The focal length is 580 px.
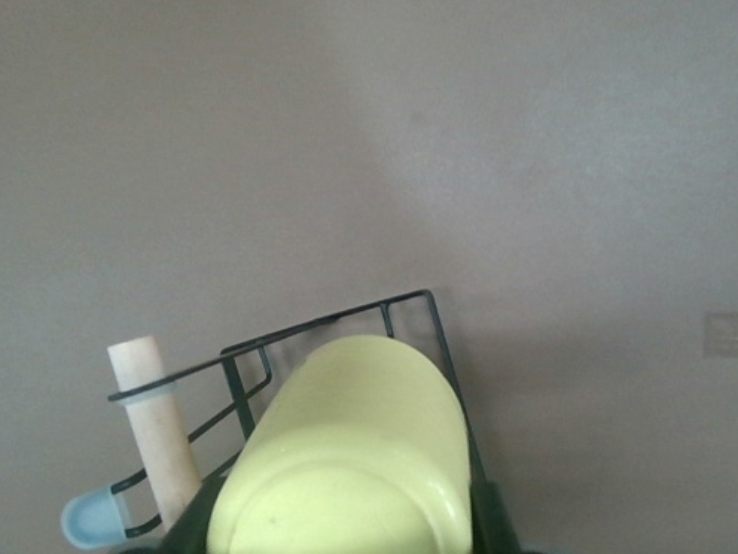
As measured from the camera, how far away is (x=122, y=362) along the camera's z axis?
19.0 centimetres

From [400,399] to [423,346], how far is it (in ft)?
0.581

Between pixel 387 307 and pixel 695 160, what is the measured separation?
0.579ft

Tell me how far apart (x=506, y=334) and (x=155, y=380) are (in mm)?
190

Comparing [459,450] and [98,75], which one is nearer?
[459,450]

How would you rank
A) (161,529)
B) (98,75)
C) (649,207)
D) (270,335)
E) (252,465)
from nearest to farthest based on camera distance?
(252,465) < (161,529) < (649,207) < (270,335) < (98,75)

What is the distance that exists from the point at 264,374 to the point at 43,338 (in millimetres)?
160

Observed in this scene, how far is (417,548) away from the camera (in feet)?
0.373

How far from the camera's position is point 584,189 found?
29.9cm

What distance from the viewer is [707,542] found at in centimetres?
29.0

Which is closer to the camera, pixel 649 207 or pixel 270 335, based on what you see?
pixel 649 207

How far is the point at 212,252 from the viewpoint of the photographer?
1.167 feet

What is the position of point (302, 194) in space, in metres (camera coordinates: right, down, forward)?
(-0.038, -0.048, 0.339)

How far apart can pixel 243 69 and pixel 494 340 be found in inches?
8.42

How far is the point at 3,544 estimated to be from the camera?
0.407 m

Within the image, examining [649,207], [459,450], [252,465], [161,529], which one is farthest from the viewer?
[649,207]

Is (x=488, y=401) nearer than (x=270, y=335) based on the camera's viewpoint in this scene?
Yes

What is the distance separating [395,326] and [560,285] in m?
0.093

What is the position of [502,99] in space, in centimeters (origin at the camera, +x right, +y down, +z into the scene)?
(7.1, -9.5, 30.8)

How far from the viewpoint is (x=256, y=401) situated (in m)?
0.352

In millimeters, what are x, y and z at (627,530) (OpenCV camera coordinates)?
(140, 138, 300)

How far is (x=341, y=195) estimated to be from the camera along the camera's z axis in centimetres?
33.3

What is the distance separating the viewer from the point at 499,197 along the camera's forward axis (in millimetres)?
310
